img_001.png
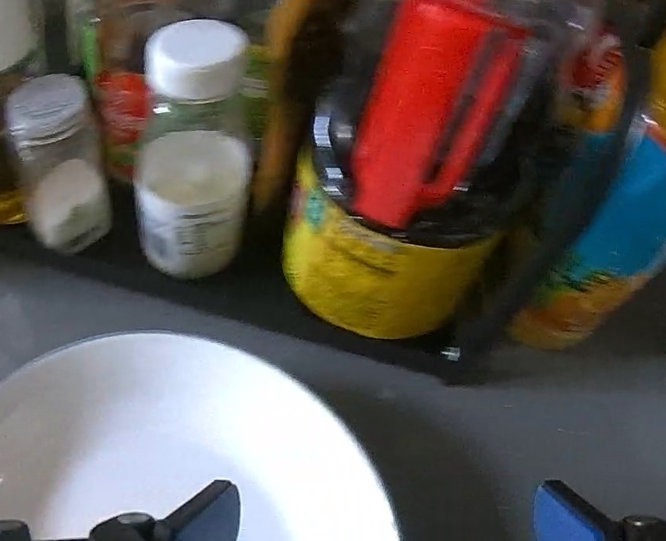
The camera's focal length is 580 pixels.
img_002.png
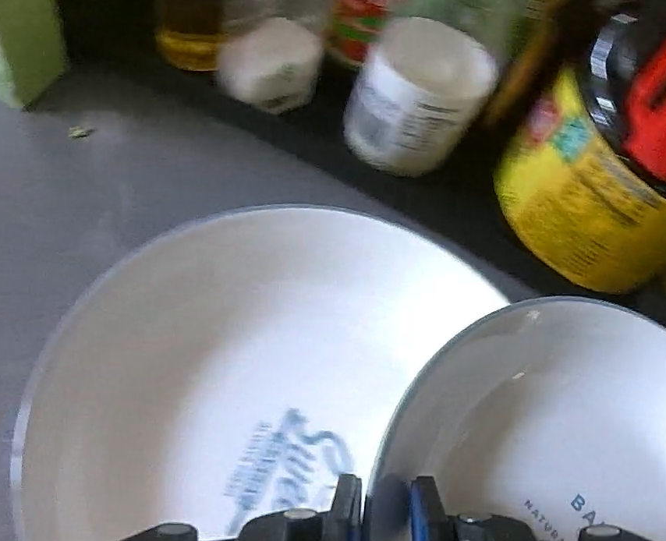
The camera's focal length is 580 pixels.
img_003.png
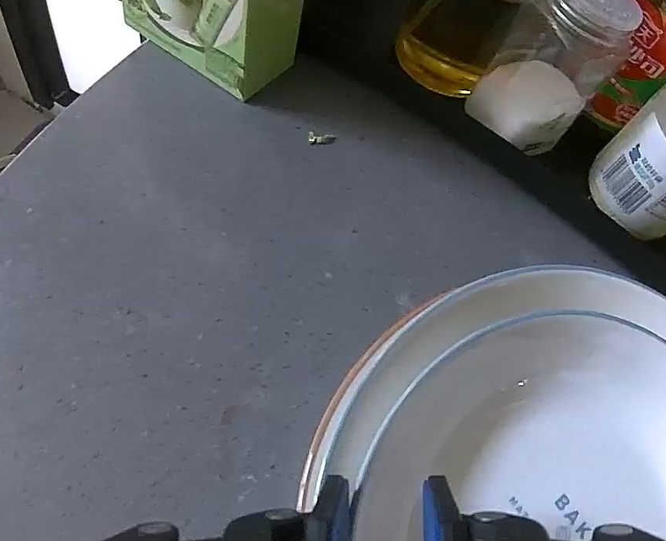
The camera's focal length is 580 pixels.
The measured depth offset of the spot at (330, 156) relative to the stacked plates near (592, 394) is 68 mm.
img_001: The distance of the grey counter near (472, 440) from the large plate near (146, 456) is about 169 mm.
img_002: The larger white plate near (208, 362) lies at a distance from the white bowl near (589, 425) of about 148 mm.
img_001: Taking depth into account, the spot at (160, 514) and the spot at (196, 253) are 128 mm apart.
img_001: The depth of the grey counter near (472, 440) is 295 mm.
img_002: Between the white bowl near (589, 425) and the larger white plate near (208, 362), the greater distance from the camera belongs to the larger white plate.
